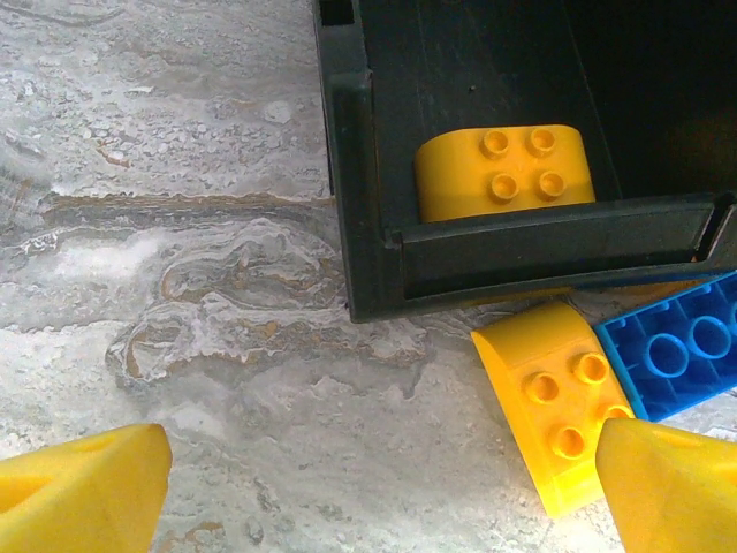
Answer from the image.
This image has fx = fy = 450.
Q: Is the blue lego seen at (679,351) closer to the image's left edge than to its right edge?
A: no
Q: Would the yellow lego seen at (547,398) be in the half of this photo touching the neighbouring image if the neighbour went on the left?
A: no
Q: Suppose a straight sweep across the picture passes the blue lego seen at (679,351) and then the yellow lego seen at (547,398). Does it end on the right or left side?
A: left
